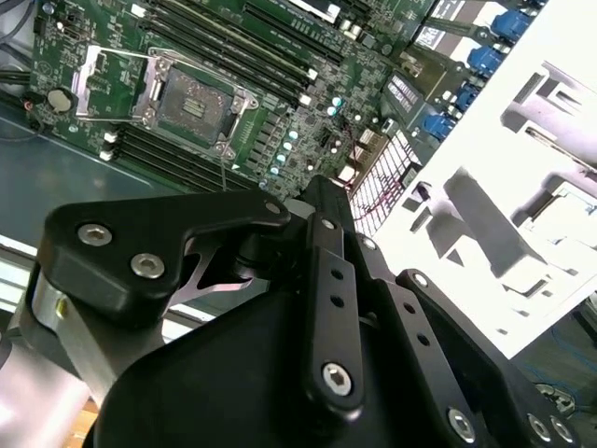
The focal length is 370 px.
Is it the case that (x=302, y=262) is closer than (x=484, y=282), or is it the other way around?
(x=302, y=262)

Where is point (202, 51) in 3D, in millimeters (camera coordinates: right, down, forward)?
(-80, -144, 312)

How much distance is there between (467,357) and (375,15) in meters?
0.281

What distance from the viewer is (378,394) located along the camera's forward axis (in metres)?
0.076

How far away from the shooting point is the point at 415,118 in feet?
0.751

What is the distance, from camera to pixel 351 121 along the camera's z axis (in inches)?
13.33

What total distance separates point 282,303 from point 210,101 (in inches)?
11.31

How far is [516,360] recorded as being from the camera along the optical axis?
5.702ft

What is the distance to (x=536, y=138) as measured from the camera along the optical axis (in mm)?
337

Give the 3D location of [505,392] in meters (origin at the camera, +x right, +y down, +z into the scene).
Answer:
(0.048, 0.040, 0.085)

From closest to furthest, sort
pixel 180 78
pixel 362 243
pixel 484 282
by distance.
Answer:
pixel 362 243
pixel 180 78
pixel 484 282

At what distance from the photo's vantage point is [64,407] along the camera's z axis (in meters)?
0.397

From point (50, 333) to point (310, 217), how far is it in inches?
3.08

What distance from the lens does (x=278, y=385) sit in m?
0.068

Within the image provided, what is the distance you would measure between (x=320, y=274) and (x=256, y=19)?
0.905ft

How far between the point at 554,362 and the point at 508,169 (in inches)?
73.10

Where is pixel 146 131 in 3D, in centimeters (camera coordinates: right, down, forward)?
(-14.3, -8.6, 35.0)

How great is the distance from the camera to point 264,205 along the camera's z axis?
0.116 metres

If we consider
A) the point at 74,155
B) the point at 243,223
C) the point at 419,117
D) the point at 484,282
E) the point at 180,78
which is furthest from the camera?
the point at 484,282

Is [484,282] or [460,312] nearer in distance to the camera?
[460,312]

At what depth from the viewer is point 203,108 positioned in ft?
1.107

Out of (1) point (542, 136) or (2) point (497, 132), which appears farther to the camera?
(2) point (497, 132)

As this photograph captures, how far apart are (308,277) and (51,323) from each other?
0.188ft
